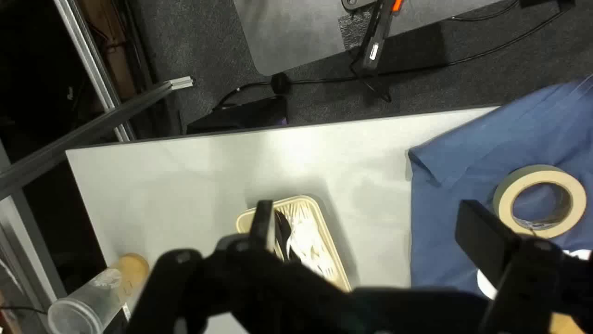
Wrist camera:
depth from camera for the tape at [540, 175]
~0.483 m

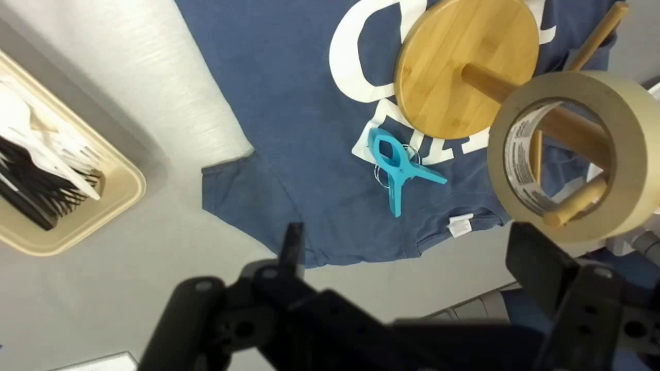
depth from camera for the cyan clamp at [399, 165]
~0.448 m

